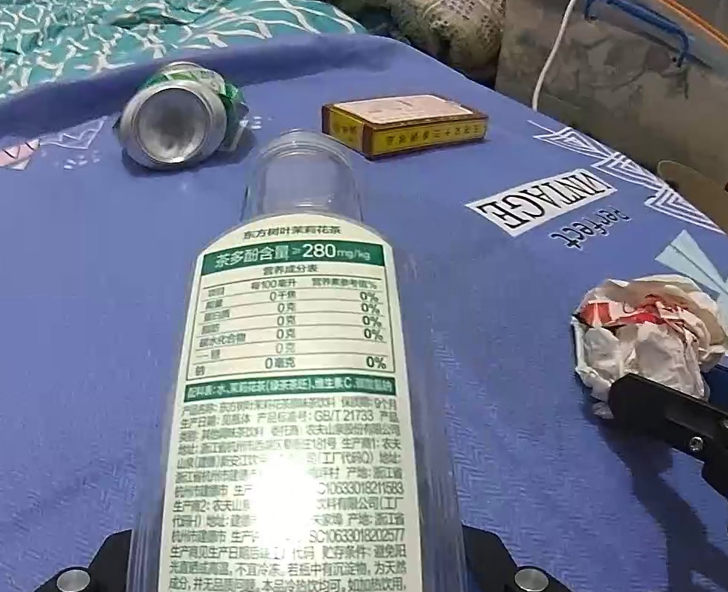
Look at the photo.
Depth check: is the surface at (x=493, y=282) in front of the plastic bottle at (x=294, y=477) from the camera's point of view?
no

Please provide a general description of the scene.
A clear plastic bottle with a green and cream label bearing Chinese text stands out in the foreground, above a printed fabric surface. Around it lie a crushed can, a small flat box and a crumpled white and red wrapper, with black gripper parts showing at the edges. A patterned cloth and a translucent storage container appear in the background.

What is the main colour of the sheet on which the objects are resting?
The sheet is mainly blue with a slight purple tint.

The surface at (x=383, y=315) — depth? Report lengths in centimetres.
9.5 cm

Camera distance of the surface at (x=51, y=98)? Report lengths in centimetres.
36.0 cm

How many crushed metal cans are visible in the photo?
There is one crushed metal can visible.

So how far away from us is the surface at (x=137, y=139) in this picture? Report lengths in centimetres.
25.1 cm

